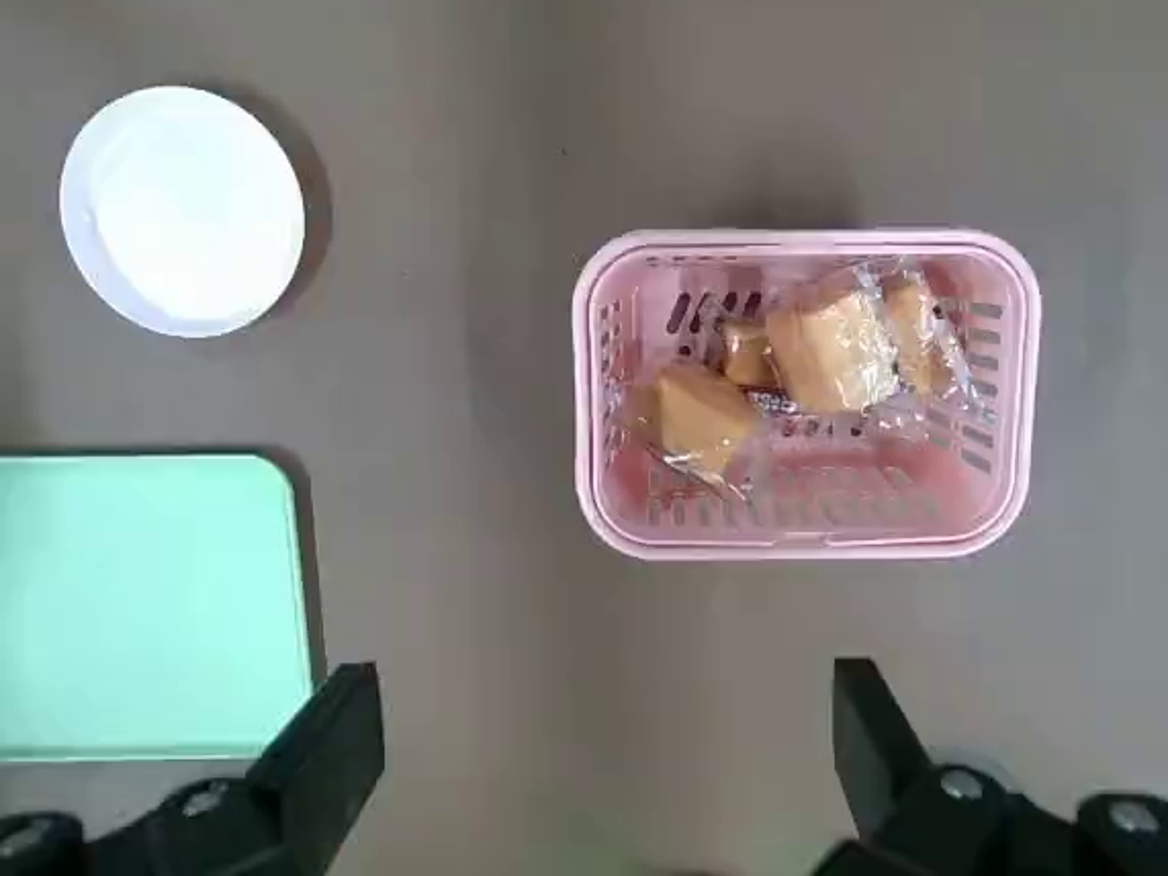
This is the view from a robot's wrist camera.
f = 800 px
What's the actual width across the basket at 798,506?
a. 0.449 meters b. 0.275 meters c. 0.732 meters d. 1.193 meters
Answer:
b
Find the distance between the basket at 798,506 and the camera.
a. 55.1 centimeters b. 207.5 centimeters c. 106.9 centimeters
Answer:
a
